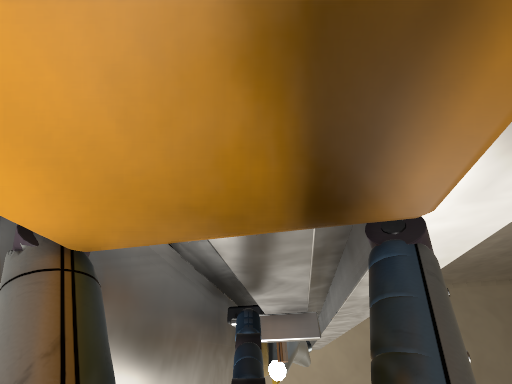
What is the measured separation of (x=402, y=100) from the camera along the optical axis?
0.03 meters

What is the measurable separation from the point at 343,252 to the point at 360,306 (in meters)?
0.11

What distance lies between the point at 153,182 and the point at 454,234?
15.9 centimetres

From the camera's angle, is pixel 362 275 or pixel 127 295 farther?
pixel 362 275

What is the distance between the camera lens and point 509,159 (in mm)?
78

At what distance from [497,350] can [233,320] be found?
4.80 meters

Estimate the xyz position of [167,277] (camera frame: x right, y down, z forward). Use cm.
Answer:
(-8.1, 7.8, 20.1)

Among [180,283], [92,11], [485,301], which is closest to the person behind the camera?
[92,11]

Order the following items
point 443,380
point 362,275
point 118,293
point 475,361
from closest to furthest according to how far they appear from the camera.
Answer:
1. point 443,380
2. point 118,293
3. point 362,275
4. point 475,361

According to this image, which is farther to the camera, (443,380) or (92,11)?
(443,380)

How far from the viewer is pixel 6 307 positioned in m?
0.05

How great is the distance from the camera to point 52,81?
0.02 m

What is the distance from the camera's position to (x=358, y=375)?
3.13m

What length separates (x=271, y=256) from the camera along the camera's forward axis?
117mm

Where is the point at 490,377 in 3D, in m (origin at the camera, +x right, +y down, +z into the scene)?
(3.095, 2.448, 2.906)

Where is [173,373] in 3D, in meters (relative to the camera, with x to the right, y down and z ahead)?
(-0.072, 0.158, 0.191)

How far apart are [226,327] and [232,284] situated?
7.7 cm

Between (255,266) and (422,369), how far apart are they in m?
0.09

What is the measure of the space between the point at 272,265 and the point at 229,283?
0.741ft

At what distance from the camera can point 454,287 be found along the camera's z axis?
11.717ft

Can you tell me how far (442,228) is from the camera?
0.12 meters

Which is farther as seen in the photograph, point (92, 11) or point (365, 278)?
point (365, 278)

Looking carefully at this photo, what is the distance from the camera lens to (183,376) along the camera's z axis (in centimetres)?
20.7
